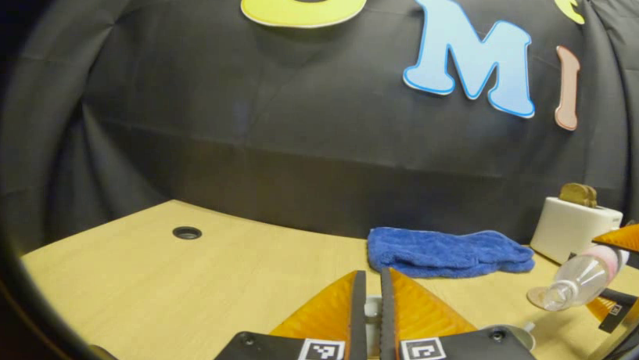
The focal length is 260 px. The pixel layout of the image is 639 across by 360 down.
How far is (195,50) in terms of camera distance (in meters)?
0.505

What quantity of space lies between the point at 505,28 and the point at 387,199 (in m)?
0.633

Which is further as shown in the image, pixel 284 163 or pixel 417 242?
pixel 284 163

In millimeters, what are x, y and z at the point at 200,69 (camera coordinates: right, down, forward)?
(-309, -294, 513)

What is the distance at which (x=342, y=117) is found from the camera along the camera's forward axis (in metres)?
0.508

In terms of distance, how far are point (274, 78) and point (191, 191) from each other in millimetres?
371

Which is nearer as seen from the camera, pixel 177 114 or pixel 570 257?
pixel 570 257

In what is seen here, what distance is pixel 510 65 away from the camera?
0.437 metres

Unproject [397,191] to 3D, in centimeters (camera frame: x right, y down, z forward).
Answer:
(16.8, 2.9, 52.2)

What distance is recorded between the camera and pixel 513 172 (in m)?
0.485

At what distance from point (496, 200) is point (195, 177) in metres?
0.749

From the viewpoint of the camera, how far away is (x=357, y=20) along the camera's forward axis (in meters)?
0.467

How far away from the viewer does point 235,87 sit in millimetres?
516

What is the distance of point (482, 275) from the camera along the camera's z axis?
37.3 centimetres

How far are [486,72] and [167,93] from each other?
31.74 inches

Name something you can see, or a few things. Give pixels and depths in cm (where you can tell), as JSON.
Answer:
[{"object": "tilted bottle", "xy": [576, 276]}, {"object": "wooden table", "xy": [181, 289], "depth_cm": 25.8}, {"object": "blue towel", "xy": [447, 251], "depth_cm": 42.3}, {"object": "teapot lid", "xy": [373, 318]}, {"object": "white box", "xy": [572, 225], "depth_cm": 33.0}]

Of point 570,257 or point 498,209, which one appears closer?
point 570,257

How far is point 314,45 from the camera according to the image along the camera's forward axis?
487 mm
